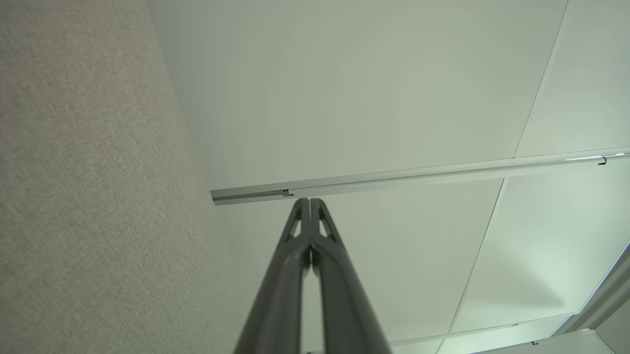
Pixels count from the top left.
Depth of the point at (107, 75) from the viewer in m?
=> 0.204
Relative to the point at (77, 133), how far back does the point at (229, 310) sit in m?
=> 0.272
What depth does the camera see the point at (146, 93) at in m?
=> 0.262
Please determine how far apart the point at (534, 170) and the point at (77, 133) are. In m, please.
=> 0.791
Depth estimate for the point at (447, 329), please. In m, please.
=> 0.939
Find the distance between the point at (226, 53) and the camera. In m, please.
=> 0.419
